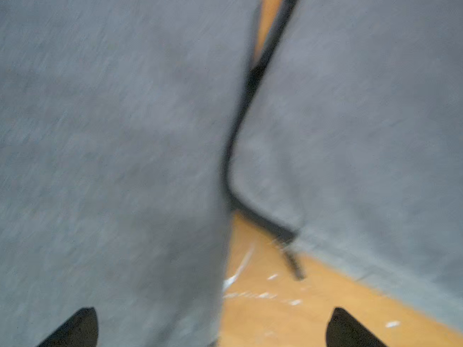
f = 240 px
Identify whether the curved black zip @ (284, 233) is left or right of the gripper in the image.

right

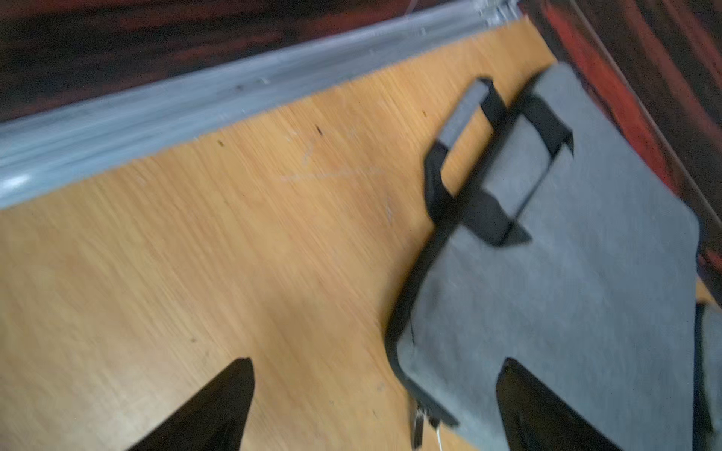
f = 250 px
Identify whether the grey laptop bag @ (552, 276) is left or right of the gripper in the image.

right

